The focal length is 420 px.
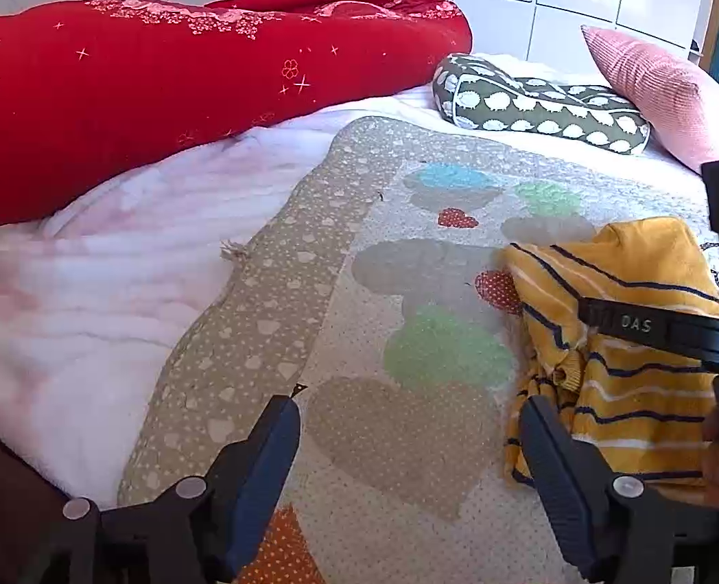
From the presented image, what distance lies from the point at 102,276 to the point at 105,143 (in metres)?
0.226

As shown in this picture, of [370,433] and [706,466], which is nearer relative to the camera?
[706,466]

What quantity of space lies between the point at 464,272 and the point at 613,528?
336mm

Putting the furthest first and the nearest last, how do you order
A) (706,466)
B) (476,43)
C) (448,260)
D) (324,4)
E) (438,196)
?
(476,43)
(324,4)
(438,196)
(448,260)
(706,466)

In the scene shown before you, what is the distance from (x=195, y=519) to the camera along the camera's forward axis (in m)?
0.071

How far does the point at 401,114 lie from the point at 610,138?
38.6 cm

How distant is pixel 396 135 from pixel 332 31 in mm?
239

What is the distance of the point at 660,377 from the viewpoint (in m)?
0.227

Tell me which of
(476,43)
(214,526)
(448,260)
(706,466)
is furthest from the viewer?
(476,43)

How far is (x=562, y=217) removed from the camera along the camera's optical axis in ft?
1.543

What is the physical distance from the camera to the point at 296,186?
0.479 m

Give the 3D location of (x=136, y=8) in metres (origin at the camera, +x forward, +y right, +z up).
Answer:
(0.481, -0.364, 0.434)

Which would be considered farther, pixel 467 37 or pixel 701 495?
pixel 467 37

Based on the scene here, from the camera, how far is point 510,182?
1.719ft

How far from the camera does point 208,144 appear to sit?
61.0 cm

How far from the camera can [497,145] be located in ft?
1.916

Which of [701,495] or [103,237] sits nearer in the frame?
[701,495]

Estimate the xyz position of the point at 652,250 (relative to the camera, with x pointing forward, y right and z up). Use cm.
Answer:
(30.6, 25.7, 3.7)

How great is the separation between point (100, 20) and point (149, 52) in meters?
0.114

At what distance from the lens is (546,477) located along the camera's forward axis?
9.0 centimetres

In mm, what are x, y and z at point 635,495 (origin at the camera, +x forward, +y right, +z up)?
(65, 55, -42)

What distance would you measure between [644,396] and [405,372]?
0.169 meters

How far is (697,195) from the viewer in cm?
55.3
